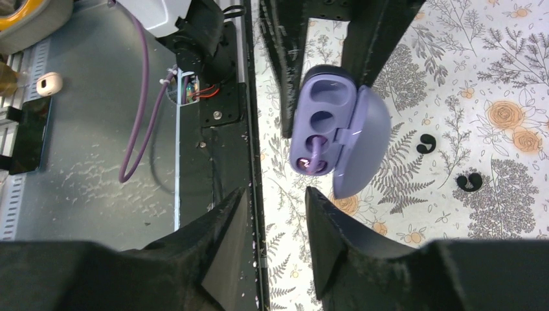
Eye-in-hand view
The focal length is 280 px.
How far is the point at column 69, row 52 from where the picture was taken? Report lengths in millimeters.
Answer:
Roughly 611 mm
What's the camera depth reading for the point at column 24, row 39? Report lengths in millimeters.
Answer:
Roughly 619 mm
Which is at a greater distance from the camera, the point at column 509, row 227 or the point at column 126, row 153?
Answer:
The point at column 126, row 153
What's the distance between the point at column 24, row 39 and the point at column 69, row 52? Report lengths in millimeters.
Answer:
Roughly 110 mm
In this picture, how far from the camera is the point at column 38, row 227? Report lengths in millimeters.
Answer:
Roughly 504 mm
